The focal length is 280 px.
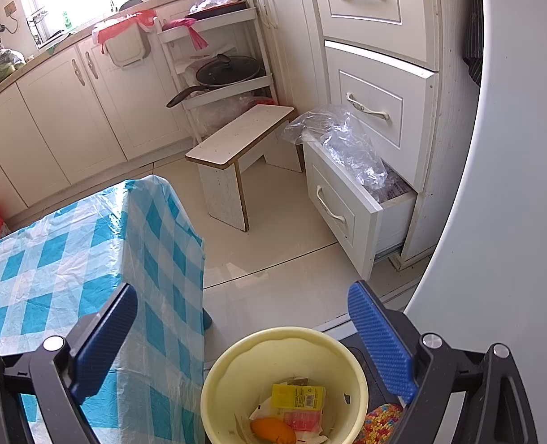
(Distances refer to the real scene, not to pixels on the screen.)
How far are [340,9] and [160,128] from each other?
3.356 feet

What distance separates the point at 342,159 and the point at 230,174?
1.110 ft

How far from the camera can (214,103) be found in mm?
975

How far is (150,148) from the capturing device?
122.9 cm

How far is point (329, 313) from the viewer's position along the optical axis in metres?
0.643

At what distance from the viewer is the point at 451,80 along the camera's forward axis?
30.3 cm

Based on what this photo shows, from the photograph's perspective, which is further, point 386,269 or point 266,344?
point 386,269

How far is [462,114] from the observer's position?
0.346 m

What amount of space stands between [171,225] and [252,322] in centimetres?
31.1

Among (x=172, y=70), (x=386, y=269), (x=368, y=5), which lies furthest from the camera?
(x=172, y=70)

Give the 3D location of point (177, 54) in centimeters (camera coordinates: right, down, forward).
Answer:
(-37.9, -69.1, 93.2)

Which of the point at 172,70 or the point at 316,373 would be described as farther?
the point at 172,70

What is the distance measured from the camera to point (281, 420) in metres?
0.456

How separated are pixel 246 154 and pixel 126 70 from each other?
72.1 cm

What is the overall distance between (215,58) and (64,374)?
1167mm

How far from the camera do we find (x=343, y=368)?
0.356 meters

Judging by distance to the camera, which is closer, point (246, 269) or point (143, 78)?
point (246, 269)

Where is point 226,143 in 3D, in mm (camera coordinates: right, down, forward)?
(-136, -231, 778)

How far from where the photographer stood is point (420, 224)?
0.514 meters

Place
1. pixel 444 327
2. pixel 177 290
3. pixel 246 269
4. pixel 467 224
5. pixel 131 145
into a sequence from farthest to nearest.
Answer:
pixel 131 145 > pixel 246 269 > pixel 177 290 > pixel 444 327 > pixel 467 224

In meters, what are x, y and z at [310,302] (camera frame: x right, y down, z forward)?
(0.097, 0.201, 0.672)

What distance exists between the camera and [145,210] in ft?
1.382

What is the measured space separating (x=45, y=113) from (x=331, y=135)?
4.184 feet
